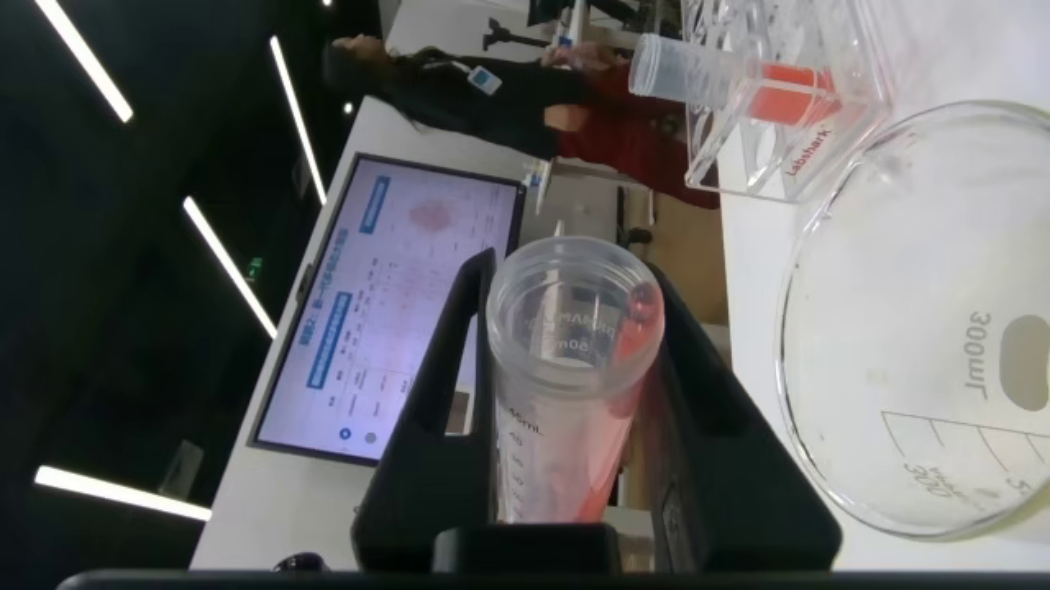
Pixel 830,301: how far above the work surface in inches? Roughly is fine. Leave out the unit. 4
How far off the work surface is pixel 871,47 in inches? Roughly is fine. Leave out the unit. 0
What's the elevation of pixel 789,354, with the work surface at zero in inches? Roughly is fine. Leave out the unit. 4
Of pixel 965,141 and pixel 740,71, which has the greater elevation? pixel 965,141
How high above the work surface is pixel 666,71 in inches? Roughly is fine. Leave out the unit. 4
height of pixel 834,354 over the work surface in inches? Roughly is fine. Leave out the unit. 4
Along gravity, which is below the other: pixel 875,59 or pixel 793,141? pixel 875,59
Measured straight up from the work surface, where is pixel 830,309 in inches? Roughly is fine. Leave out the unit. 4
